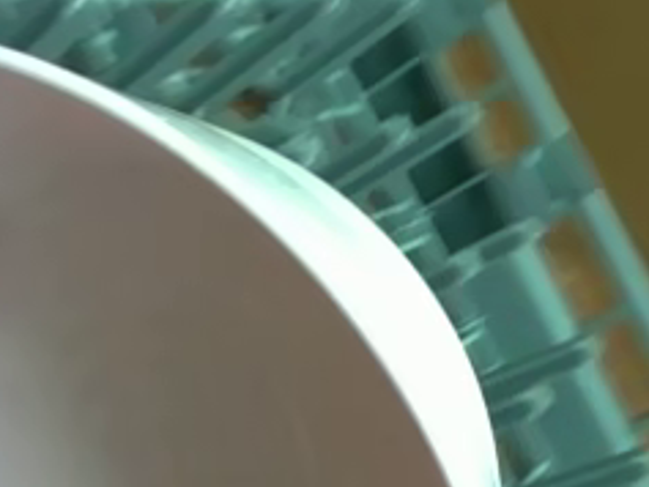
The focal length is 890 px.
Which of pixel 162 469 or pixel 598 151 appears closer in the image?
pixel 162 469

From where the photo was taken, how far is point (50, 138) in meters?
0.11

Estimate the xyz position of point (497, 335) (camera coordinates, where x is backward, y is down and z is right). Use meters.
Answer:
(-0.416, 0.044, 0.083)

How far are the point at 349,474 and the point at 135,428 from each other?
1.35 inches

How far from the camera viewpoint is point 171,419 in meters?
0.14

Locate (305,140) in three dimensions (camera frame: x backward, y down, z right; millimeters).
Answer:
(-376, -42, -6)

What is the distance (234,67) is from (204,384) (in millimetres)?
261

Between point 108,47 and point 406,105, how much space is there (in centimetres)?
14.5

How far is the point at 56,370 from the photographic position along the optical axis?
138 mm

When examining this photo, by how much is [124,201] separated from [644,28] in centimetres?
45.5

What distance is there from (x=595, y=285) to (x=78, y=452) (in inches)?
11.46

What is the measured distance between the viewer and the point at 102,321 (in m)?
0.13

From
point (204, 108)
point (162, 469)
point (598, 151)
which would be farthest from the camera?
point (598, 151)

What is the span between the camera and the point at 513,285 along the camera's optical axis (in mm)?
407

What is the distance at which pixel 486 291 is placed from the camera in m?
0.42

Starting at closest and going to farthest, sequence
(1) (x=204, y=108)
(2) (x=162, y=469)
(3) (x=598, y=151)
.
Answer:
(2) (x=162, y=469)
(1) (x=204, y=108)
(3) (x=598, y=151)

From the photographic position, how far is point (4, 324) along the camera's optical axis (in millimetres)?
136

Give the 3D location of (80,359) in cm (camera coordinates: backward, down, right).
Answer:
(-13.7, 1.7, -3.4)

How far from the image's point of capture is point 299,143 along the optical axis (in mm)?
370

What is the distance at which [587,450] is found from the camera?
40.1 cm
